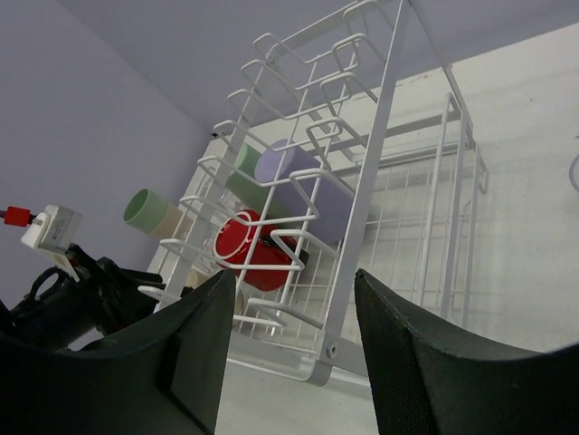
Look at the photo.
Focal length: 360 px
<question>Suppose the lavender tumbler located at <332, 203> stays put and the red mug located at <233, 237> is blown away from it. Would the red mug located at <233, 237> drift to the right in the photo?</question>
<answer>No.</answer>
<question>If you cropped inward from the right edge of this photo, which would be cut off first, the lavender tumbler located at <332, 203> or the red mug located at <233, 237>?</question>
<answer>The lavender tumbler.</answer>
